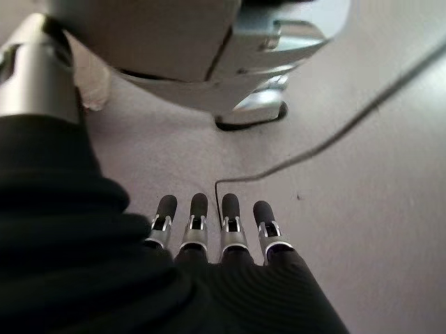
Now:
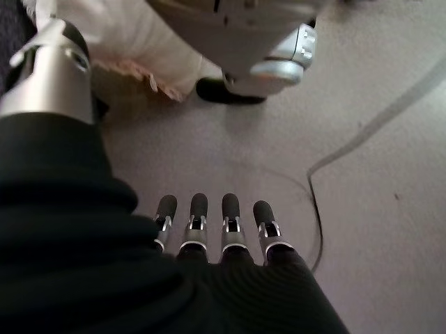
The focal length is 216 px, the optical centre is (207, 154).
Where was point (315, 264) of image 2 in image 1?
hidden
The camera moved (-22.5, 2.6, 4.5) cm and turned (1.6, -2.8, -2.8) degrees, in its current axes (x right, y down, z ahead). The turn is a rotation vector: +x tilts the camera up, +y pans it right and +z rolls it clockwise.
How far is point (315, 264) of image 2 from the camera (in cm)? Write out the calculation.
Same point in image 1: hidden, so can't triangulate
Estimated depth: about 65.4 cm
